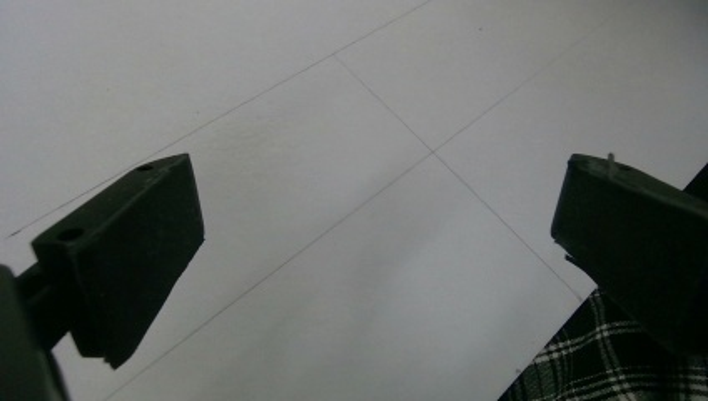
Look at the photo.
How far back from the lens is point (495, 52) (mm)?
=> I'd estimate 241 mm.
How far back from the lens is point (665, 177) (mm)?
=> I'd estimate 210 mm.
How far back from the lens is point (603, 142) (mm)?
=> I'd estimate 217 mm.
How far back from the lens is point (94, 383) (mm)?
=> I'd estimate 146 mm.
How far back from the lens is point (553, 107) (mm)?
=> I'd estimate 225 mm.
